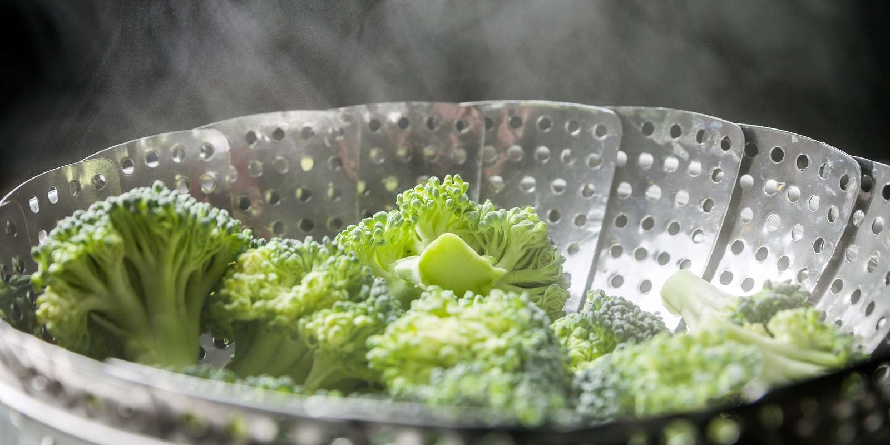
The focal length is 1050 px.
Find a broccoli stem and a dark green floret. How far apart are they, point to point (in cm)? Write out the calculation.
Broccoli stem: pixel (451, 266), depth ≈ 27.9 cm
Dark green floret: pixel (136, 274), depth ≈ 25.4 cm
Offset across the image ≈ 7.7 cm
Depth offset = 27.9 - 25.4 = 2.5 cm
Total distance = √(offset across the image² + depth offset²) = √(7.7² + 2.5²) = 8.1 cm
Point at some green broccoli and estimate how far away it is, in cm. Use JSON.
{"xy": [460, 247], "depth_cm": 28.1}
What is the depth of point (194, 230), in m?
0.255
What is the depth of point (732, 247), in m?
0.315
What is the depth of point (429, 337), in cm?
22.7
